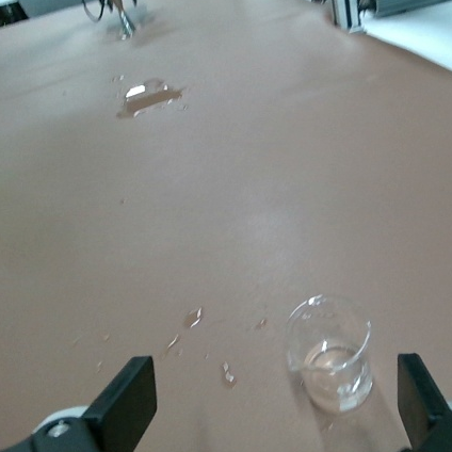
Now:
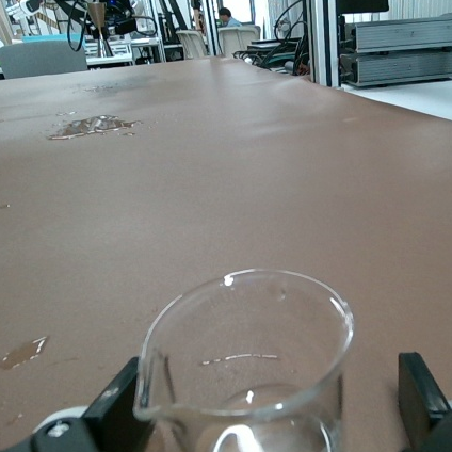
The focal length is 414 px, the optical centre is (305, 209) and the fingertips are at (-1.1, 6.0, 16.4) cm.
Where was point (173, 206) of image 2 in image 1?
[243, 195]
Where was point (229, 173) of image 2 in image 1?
[277, 155]
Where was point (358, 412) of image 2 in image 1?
[378, 365]
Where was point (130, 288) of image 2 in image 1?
[236, 271]
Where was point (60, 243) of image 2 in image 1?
[177, 236]
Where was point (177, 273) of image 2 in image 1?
[262, 258]
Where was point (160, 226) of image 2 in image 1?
[239, 216]
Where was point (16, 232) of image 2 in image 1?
[143, 227]
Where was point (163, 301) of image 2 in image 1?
[260, 281]
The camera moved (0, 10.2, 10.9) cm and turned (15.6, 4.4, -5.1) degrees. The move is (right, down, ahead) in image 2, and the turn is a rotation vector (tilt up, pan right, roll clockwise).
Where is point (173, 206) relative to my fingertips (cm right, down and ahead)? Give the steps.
In image 1: (243, 195)
Lens distortion: small
With the camera's turn undone = (243, 195) rotated by (-15.6, -4.4, 5.1) degrees = (204, 303)
Disparity in y = 303 - 206 = 97 px
Pixels from centre = 303 - 209 = 94 px
Depth = (focal length * move down - pixels from centre * move ahead) / disparity = (414 * 10.2 - 94 * 10.9) / 97 = (4222.8 - 1024.6) / 97 = 3198.2 / 97 = 33.0 cm
Right of the camera = (x - centre x) * depth / focal length = (173 - 305) * 33.0 / 414 = -10.5 cm
Down from the camera = (y - centre y) * depth / focal length = (206 - 209) * 33.0 / 414 = -0.2 cm
From the fingertips = (right, down, depth) - fingertips = (-10.5, -0.2, 33.0) - (-1.1, 6.0, 16.4) = (-9.4, -6.2, 16.6) cm
Between the fingers? no
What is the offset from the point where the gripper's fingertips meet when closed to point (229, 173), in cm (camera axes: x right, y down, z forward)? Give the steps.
In image 1: (277, 155)
Lens distortion: small
With the camera's turn undone = (277, 155) rotated by (-15.6, -4.4, 5.1) degrees = (245, 265)
Disparity in y = 265 - 173 = 92 px
Pixels from centre = 265 - 209 = 56 px
Depth = (focal length * move down - pixels from centre * move ahead) / disparity = (414 * 10.2 - 56 * 10.9) / 92 = (4222.8 - 610.4) / 92 = 3612.4 / 92 = 39.3 cm
Right of the camera = (x - centre x) * depth / focal length = (229 - 305) * 39.3 / 414 = -7.2 cm
Down from the camera = (y - centre y) * depth / focal length = (173 - 209) * 39.3 / 414 = -3.4 cm
From the fingertips = (right, down, depth) - fingertips = (-7.2, -3.4, 39.3) - (-1.1, 6.0, 16.4) = (-6.1, -9.4, 22.9) cm
Between the fingers? no
